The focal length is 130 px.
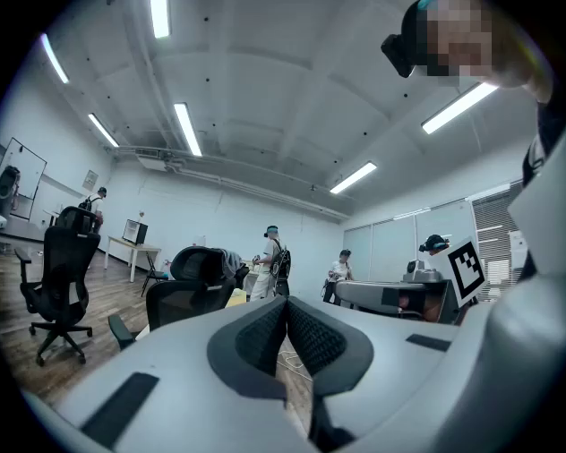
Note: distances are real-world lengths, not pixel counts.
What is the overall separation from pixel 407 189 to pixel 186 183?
5675mm

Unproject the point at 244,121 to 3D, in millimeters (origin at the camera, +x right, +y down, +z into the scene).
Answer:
(-838, -2273, 2436)

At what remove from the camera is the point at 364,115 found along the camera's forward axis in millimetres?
1819

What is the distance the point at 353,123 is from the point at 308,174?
191.1 cm

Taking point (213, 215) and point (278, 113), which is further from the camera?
point (213, 215)

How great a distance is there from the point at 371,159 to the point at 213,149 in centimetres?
415.3

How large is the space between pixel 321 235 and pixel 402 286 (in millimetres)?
4210

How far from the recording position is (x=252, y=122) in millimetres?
2457

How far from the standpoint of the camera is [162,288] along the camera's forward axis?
0.346 metres

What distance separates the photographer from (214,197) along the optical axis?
3506 mm

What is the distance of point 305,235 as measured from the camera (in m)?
4.033

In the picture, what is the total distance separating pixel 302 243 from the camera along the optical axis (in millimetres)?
3953

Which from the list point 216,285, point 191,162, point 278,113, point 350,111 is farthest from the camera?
point 191,162

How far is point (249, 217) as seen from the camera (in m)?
3.682

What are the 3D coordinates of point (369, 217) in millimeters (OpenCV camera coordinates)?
(2348, -262, 3311)

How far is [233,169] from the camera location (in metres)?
3.500

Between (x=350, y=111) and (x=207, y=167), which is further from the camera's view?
(x=207, y=167)

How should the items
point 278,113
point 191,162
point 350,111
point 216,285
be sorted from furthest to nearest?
1. point 191,162
2. point 278,113
3. point 350,111
4. point 216,285

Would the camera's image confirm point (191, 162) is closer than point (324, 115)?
No

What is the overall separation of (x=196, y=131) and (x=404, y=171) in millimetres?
5123

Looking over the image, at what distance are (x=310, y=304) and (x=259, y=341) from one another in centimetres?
4.4

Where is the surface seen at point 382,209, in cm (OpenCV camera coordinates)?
(250.6, -42.5, 293.8)

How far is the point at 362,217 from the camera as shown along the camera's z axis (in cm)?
356.6
